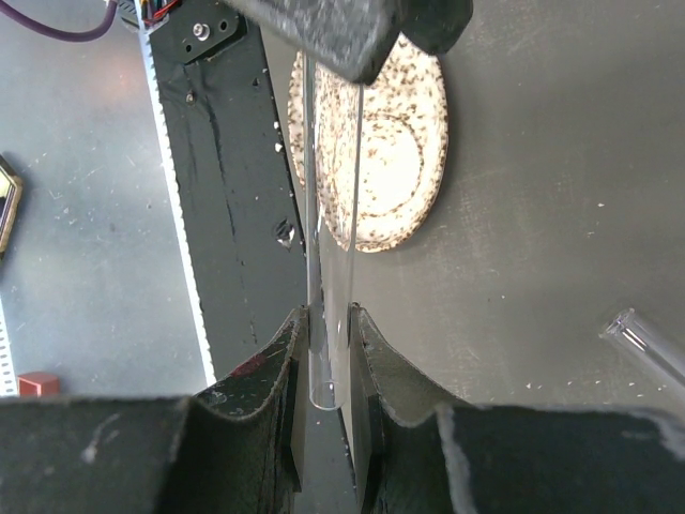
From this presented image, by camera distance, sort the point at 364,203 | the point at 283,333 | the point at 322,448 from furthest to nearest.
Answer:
1. the point at 322,448
2. the point at 364,203
3. the point at 283,333

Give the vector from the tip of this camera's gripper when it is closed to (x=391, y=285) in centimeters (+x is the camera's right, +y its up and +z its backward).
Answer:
(3.7, 0.3, -13.8)

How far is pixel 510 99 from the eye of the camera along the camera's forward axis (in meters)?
0.244

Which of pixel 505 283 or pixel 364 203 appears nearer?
pixel 505 283

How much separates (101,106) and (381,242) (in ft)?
1.100

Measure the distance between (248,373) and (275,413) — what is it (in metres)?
0.027

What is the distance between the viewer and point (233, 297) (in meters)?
0.349

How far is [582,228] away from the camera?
9.10 inches

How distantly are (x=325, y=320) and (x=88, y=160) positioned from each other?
411 millimetres

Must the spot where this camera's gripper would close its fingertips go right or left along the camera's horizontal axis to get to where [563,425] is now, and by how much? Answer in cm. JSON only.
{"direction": "right", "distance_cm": 2.1}

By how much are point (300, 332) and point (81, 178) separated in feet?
1.401

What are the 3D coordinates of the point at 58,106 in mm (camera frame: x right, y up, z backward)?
(-309, 167, -450)

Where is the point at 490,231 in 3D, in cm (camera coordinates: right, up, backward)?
(9.0, 1.7, -25.4)

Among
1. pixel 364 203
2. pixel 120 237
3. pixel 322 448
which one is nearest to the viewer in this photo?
pixel 364 203

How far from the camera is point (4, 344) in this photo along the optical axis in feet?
1.737

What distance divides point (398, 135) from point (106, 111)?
31.2 centimetres

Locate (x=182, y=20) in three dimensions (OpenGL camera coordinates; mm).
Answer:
(-135, 203, -351)

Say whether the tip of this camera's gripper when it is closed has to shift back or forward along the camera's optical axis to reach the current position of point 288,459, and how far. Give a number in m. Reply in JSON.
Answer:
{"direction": "back", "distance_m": 0.078}

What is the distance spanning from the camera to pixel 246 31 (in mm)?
329

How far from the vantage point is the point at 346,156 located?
10.9 centimetres

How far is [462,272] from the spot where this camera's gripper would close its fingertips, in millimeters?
140

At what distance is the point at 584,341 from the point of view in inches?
9.23

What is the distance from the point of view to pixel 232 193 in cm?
34.3

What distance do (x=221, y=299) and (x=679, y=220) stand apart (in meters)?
0.315

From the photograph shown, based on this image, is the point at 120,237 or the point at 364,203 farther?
the point at 120,237

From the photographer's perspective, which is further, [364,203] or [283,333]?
[364,203]

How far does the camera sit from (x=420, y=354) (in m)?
0.281
